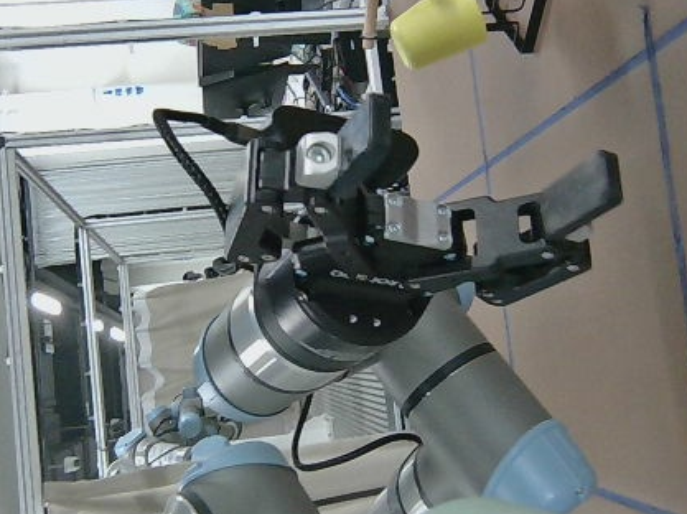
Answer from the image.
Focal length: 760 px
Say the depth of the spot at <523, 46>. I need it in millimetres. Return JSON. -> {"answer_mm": 875}
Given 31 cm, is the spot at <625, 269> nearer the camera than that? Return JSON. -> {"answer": false}
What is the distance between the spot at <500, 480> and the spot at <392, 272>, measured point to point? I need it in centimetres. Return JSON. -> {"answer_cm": 17.3}
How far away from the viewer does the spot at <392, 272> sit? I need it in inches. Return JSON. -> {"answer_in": 15.0}
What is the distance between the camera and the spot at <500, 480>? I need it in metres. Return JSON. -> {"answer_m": 0.469}
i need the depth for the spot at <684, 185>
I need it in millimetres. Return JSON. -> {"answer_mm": 625}
